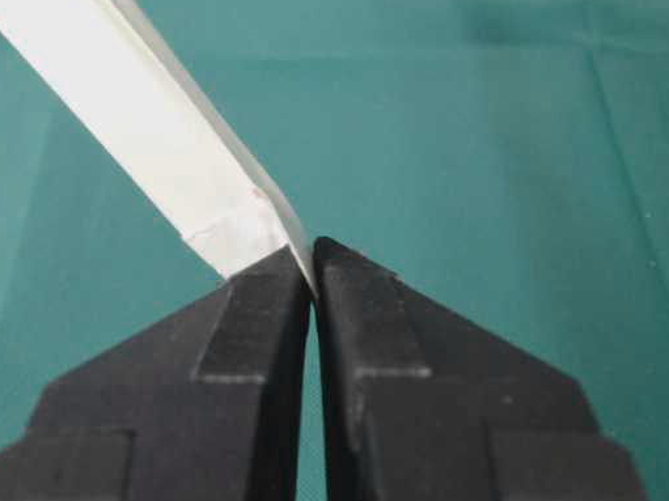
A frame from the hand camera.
What's the camera depth reading for pixel (x=598, y=355) in centimeters? No need to be exact. Just the number. 29
Estimate the camera's range to pixel (x=89, y=492). In centimeters, please. No need to be exact. Just the number. 8
Say how far pixel (x=355, y=377) is from pixel (x=89, y=492). In centimeters, please. No need to be exact. Just the number. 3
In this image, is pixel (x=297, y=80) over 30 cm away from the camera? (yes/no) yes
how much farther is pixel (x=275, y=42) compared to pixel (x=355, y=377)
In centimeters, please. No need to be exact. Just the number. 27
How far is pixel (x=648, y=376) from me, looking through this camera in centimeters? No need to be exact. Just the number. 28
What is the distance between the camera and pixel (x=453, y=275) in centimeters? No need to be exact. Just the number. 30
